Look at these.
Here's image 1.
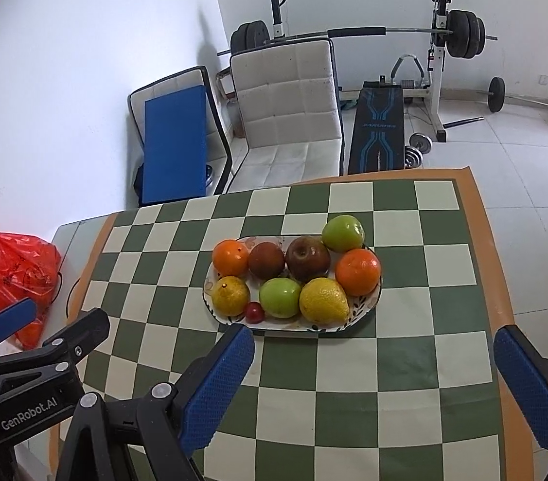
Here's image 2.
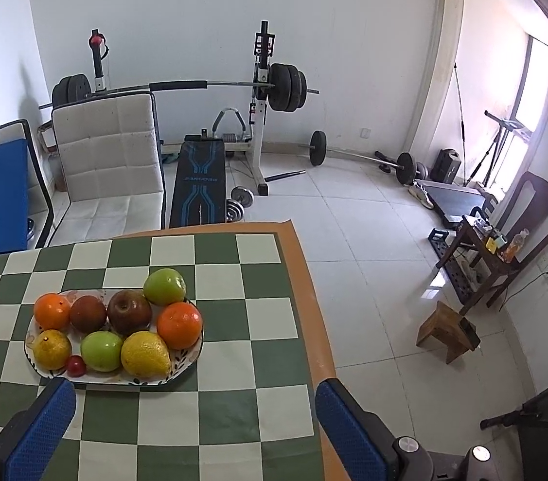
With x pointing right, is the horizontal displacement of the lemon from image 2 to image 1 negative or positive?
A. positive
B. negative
A
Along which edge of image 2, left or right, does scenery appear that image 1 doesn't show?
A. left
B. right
B
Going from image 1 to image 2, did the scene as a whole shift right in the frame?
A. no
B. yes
A
